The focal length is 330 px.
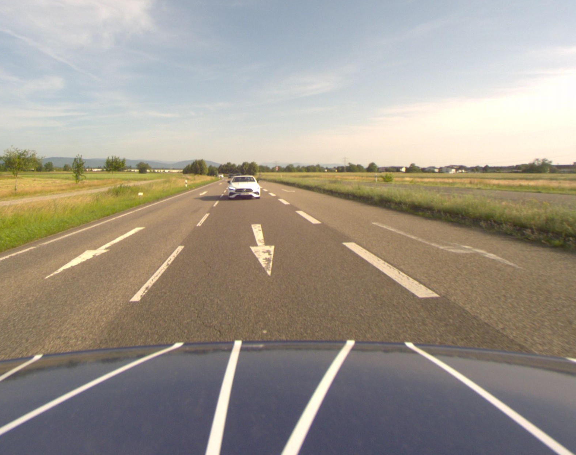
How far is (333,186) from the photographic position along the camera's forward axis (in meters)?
24.4

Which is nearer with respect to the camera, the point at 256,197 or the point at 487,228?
the point at 487,228

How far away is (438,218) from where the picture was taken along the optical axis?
10.6 metres

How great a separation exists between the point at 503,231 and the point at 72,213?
15.8 metres

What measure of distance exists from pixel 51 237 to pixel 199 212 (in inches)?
246

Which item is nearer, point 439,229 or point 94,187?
point 439,229

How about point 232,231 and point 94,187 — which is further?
point 94,187

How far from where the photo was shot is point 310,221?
11203 mm

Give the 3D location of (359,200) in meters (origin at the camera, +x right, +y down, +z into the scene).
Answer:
(3.41, -1.41, 17.16)

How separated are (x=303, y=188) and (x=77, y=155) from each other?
33.4m

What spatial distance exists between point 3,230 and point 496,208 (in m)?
14.7

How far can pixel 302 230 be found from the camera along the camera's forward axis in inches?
384

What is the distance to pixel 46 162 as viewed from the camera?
3225cm

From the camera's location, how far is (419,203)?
495 inches

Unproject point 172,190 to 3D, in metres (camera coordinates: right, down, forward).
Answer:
(-11.10, -3.41, 30.37)

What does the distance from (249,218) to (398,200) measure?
598cm

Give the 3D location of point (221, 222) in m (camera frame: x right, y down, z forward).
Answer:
(-2.33, -0.18, 11.30)

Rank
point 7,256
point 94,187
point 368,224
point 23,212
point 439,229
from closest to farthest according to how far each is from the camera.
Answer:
1. point 7,256
2. point 439,229
3. point 368,224
4. point 23,212
5. point 94,187

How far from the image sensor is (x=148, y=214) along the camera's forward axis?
13.8 meters

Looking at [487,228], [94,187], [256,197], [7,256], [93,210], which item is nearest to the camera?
[7,256]

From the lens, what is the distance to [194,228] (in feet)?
33.0

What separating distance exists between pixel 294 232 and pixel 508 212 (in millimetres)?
5564

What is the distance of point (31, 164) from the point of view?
29.2 m
